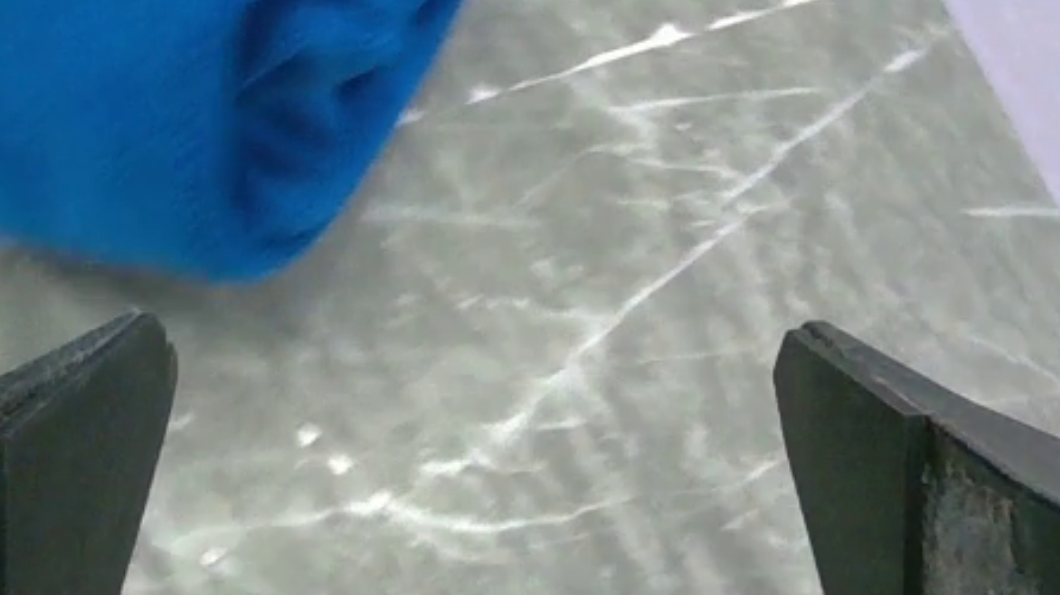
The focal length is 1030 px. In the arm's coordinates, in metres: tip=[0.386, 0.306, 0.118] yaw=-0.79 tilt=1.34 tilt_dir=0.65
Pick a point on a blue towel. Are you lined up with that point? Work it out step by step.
Blue towel: pixel (105, 55)
Going straight down, the gripper lands at: (246, 476)
Offset right in the picture: about -0.055 m
Offset up in the picture: about 0.046 m
Picture right, in the arm's axes = (cos(yaw), sin(yaw)) = (cos(-0.79), sin(-0.79)) = (0.704, -0.710)
Picture up, in the arm's axes = (-sin(yaw), cos(yaw)) = (0.710, 0.704)
Move = offset right * picture right + offset up * picture up = -0.055 * (0.704, -0.710) + 0.046 * (0.710, 0.704) = (-0.006, 0.071) m
New position = tip + move = (0.386, 0.306) + (-0.006, 0.071) = (0.380, 0.377) m
Length of the move = sqrt((-0.006)^2 + 0.071^2) = 0.071 m
Lined up (within 0.02 m)? 0.071 >= 0.02, so no
